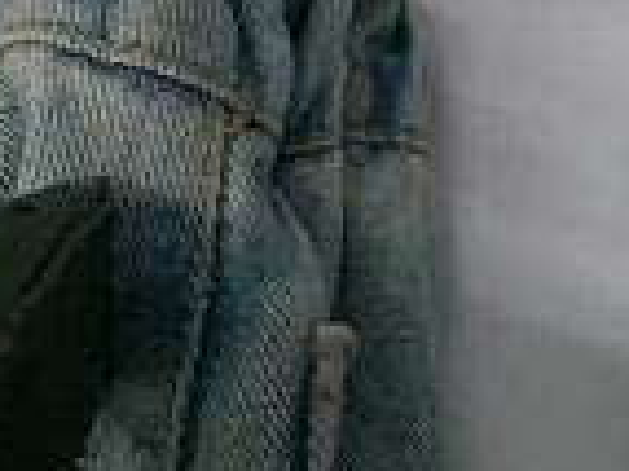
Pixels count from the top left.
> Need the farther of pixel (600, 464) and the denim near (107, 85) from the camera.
Pixel (600, 464).
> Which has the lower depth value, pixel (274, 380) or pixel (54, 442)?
Pixel (54, 442).
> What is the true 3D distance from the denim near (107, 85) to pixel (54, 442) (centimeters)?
4 centimetres.
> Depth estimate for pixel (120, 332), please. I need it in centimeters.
10 centimetres.
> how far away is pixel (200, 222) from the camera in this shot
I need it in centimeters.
10 centimetres.
